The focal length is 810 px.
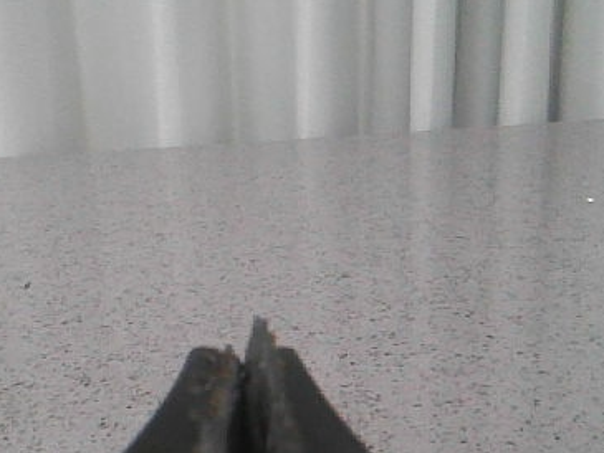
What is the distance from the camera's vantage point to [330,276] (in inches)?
17.43

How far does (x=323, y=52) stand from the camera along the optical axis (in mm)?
745

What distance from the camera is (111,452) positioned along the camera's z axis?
29.2 cm

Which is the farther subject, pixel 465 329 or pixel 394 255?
pixel 394 255

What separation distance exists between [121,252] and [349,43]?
36.1 cm

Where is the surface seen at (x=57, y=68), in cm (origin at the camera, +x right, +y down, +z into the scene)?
(-22.5, -14.6, 73.4)

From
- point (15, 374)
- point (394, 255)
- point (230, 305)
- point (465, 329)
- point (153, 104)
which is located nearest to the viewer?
point (15, 374)

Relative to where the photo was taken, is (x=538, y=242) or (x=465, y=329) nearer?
(x=465, y=329)

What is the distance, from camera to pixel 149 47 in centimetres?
72.9

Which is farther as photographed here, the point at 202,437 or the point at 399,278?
the point at 399,278

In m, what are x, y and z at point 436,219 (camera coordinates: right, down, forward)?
(0.086, -0.005, 0.531)

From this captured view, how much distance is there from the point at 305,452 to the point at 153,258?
1.300ft

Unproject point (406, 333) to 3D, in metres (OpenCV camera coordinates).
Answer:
(0.048, 0.049, 0.377)

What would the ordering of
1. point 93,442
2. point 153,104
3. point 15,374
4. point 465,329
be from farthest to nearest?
point 153,104 > point 465,329 > point 15,374 > point 93,442

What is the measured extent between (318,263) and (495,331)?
0.118m

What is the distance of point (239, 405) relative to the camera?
111 millimetres

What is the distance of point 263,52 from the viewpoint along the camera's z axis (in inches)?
29.65

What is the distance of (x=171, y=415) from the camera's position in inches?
3.81

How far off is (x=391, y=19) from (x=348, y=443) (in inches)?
27.52

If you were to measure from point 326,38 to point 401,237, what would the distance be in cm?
30.3

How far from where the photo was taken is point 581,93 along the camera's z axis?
81.3 cm

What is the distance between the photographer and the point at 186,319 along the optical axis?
0.395 meters

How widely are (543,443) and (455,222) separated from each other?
0.242m
